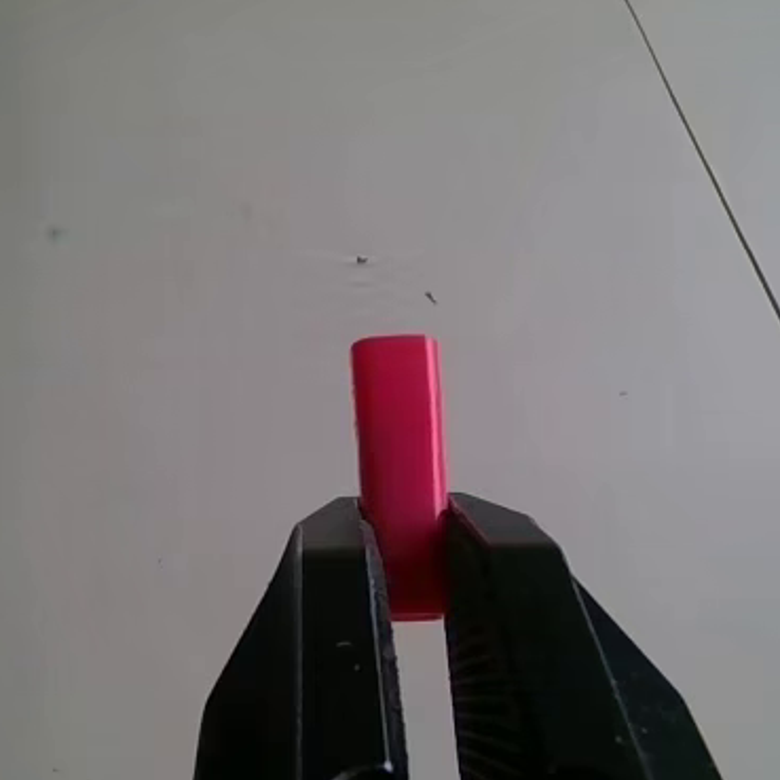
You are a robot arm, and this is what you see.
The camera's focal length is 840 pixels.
Query: The cap: how long? Answer in mm.
Result: 33
Query: Before I do anything, I need to know how wide the cap is. Answer in mm.
Result: 10
Query: the depth at the cap? Answer in mm.
Result: 96
